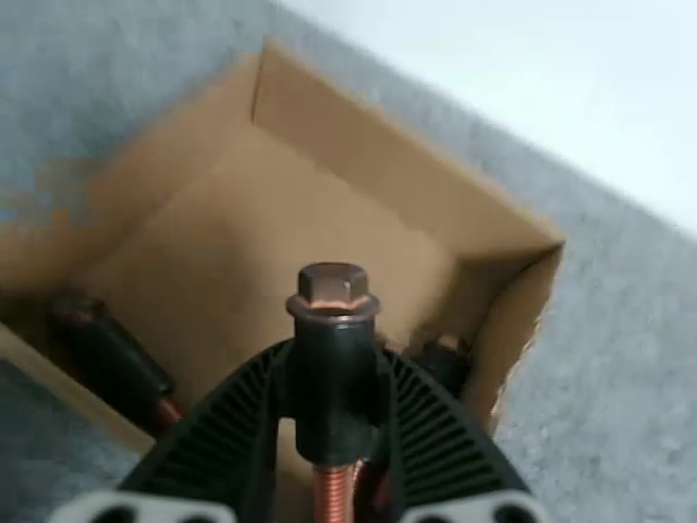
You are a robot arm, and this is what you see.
Measure how far the point at (433, 445) and the point at (499, 209) are from each other. Report lengths in cm.
=> around 13.7 centimetres
Work out how far the point at (234, 51) is from the camera's viewpoint. Report lengths in cm.
=> around 27.1 centimetres
camera to the point at (117, 25) distance pls
Report lengths in cm.
=> around 25.7 centimetres
What's farther from the viewpoint: the point at (499, 209) or the point at (195, 506)?
=> the point at (499, 209)
Q: distance between the point at (117, 25) and the point at (115, 464), in cm?
=> around 21.6 centimetres
the point at (627, 207) or the point at (115, 464) nearer to camera
=> the point at (115, 464)
